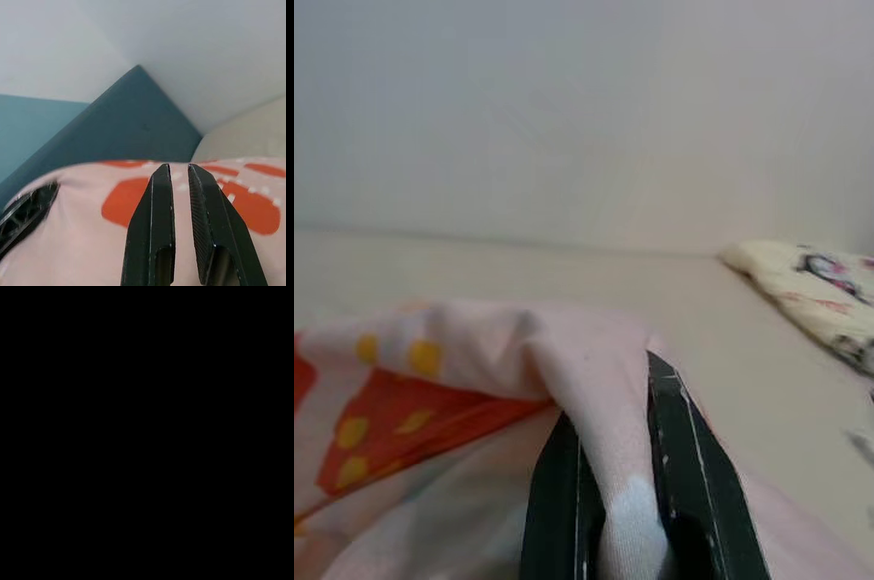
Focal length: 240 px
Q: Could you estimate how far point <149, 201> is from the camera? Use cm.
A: 8.1 cm
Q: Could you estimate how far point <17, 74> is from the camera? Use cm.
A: 83.9 cm
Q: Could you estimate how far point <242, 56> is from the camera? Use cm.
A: 82.0 cm
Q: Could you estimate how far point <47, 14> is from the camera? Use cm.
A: 90.9 cm
